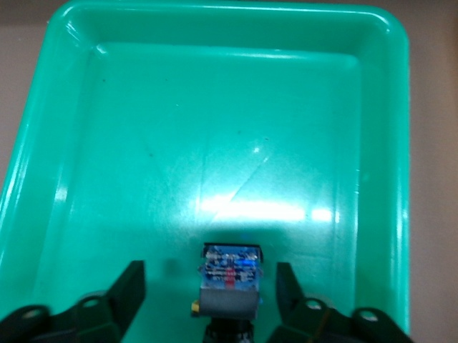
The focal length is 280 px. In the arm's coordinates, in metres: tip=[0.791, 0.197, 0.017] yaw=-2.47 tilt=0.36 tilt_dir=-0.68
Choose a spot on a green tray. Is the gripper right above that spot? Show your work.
Green tray: pixel (184, 125)
Spot straight below the gripper: (212, 273)
Gap right in the image ≈ -0.022 m
Gap up in the image ≈ 0.102 m
Image right, in the arm's axes = (cos(yaw), sin(yaw)) = (cos(-2.47), sin(-2.47)) = (-0.783, -0.622)
Image up, in the arm's axes = (-sin(yaw), cos(yaw)) = (0.622, -0.783)
Move = gap right × image right + gap up × image up = -0.022 × (-0.783, -0.622) + 0.102 × (0.622, -0.783) = (0.081, -0.066) m
New position = tip + move = (0.791, 0.197) + (0.081, -0.066) = (0.872, 0.131) m
Length of the move = √(0.081² + (-0.066)²) = 0.104 m
Lined up (within 0.02 m)? 0.104 ≥ 0.02, so no
